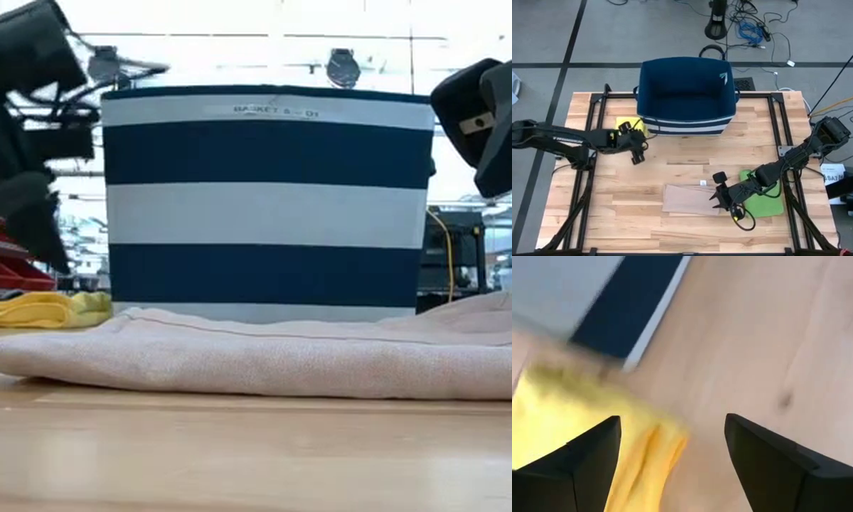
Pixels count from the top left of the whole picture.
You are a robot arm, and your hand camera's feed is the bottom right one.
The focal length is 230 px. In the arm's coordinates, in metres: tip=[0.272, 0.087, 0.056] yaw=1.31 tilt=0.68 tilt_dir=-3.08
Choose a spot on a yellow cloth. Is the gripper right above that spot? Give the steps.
Yellow cloth: pixel (568, 426)
Where the gripper would land: (691, 436)
Error right in the image ≈ -0.103 m
Error up in the image ≈ 0.010 m
Image right, in the arm's axes = (cos(yaw), sin(yaw)) = (cos(1.31), sin(1.31)) = (0.258, 0.966)
Image up, in the arm's axes = (-sin(yaw), cos(yaw)) = (-0.966, 0.258)
Move = error right * image right + error up * image up = -0.103 * (0.258, 0.966) + 0.010 * (-0.966, 0.258) = (-0.036, -0.097) m
Goal = tip + move = (0.272, 0.087) + (-0.036, -0.097) = (0.236, -0.010) m
Length of the move = sqrt((-0.036)^2 + (-0.097)^2) = 0.103 m
Lined up (within 0.02 m)? 0.103 >= 0.02, so no
